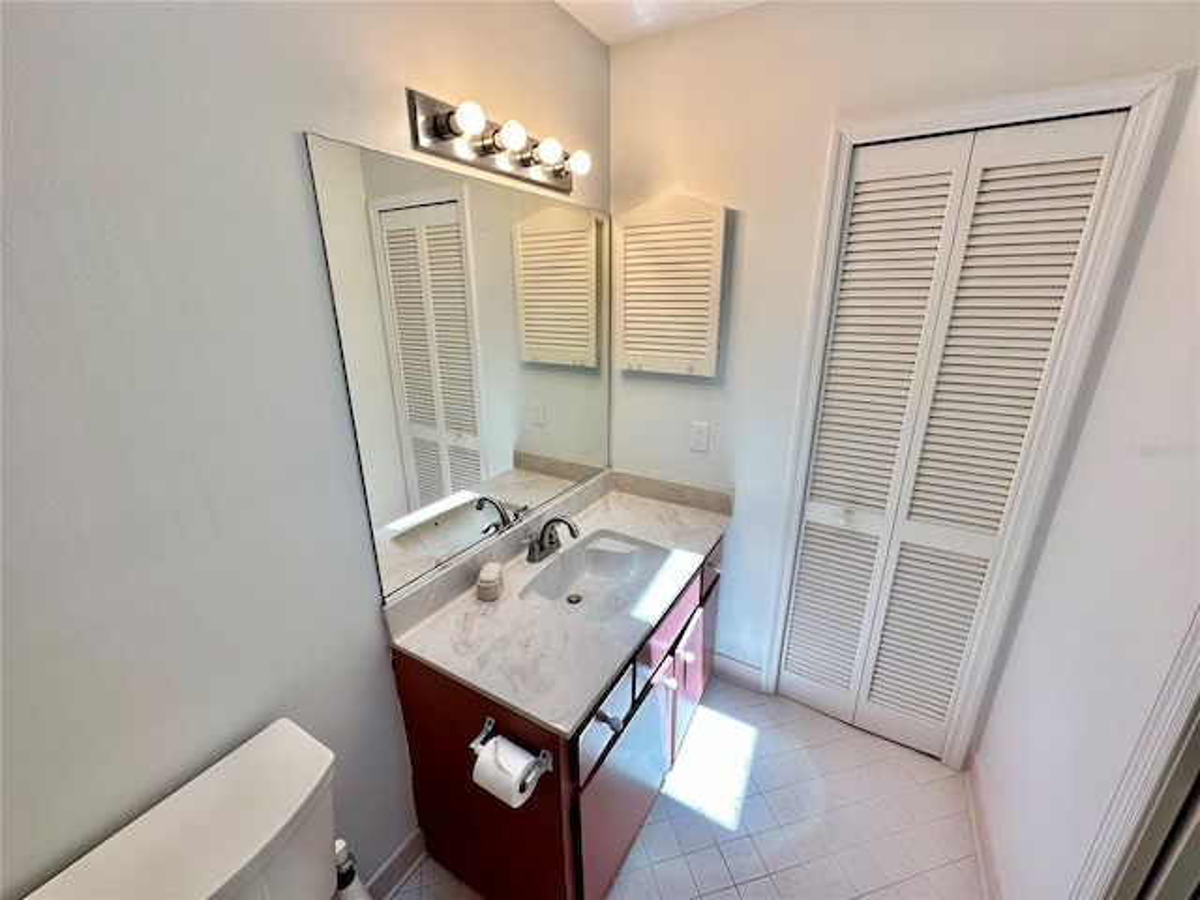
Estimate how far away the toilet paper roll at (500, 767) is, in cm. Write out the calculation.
Endpoints: (476, 753), (534, 789)
True size: about 13.6 cm
Size in pixels = sqrt((534 - 476)^2 + (789 - 753)^2) = 68 px
Focal length: about 490 px
Distance = focal length * true size / size in pixels = 490 * 13.6 / 68 = 98.0 cm
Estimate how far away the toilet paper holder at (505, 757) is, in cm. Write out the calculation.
Endpoints: (470, 743), (538, 784)
True size: about 16.2 cm
Size in pixels = sqrt((538 - 470)^2 + (784 - 743)^2) = 79 px
Distance = focal length * true size / size in pixels = 490 * 16.2 / 79 = 100.5 cm
